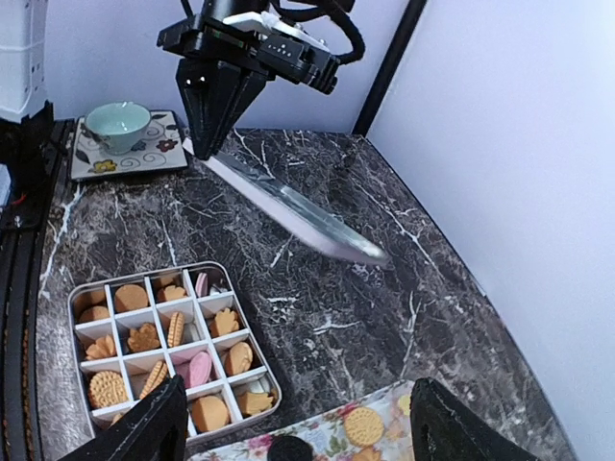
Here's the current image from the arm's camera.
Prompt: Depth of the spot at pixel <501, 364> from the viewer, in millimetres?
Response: That's 444 millimetres.

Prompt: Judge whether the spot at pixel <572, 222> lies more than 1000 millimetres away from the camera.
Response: Nope

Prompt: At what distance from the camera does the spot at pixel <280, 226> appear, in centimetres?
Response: The depth is 51.9 centimetres.

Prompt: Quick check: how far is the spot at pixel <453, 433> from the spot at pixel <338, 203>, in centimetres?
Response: About 54.9 centimetres apart.

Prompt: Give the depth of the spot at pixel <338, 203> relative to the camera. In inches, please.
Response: 23.8 inches, roughly.

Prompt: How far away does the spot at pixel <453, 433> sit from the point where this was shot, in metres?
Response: Its depth is about 0.067 metres.

